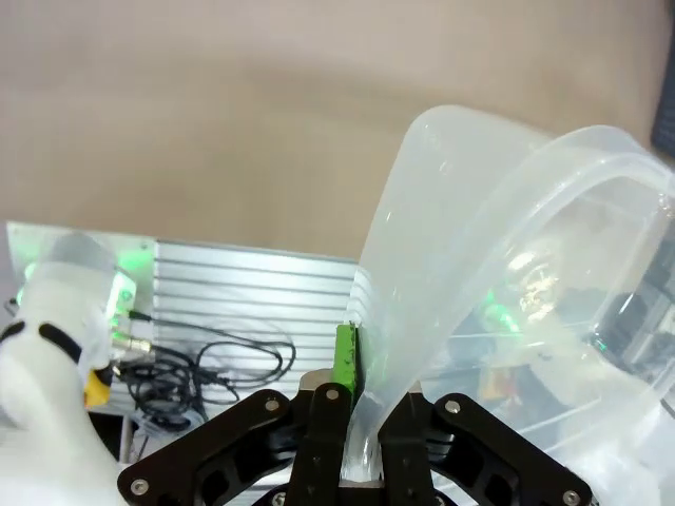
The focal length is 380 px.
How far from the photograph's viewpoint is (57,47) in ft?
0.748

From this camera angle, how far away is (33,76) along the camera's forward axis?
0.760 feet

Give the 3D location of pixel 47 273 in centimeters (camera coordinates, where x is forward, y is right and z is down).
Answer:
(38.7, -36.6, 1.9)

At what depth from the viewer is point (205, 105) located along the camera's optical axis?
0.978ft

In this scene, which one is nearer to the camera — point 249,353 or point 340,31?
point 340,31

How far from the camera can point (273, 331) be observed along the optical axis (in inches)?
25.01

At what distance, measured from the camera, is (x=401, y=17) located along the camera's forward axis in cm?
29.6

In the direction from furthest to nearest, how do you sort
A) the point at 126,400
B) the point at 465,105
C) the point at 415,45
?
1. the point at 126,400
2. the point at 465,105
3. the point at 415,45

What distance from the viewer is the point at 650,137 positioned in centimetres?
44.8

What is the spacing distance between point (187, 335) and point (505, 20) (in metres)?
0.622

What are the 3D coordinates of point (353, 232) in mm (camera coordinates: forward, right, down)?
(404, 17, -28)

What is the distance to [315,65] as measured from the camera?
0.305 m

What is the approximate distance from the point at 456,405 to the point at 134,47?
33.5cm

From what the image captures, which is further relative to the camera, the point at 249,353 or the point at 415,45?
the point at 249,353

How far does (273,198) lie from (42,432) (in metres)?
0.315

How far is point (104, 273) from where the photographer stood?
17.72 inches

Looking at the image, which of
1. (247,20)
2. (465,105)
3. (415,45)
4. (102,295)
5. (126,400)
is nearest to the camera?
(247,20)

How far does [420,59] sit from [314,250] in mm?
221

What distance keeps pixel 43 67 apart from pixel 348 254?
1.196ft

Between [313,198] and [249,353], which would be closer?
[313,198]

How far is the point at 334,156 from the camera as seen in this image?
1.161 ft

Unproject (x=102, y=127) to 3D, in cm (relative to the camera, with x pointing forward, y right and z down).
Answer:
(27.9, -20.7, -11.6)

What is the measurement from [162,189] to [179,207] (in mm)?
24
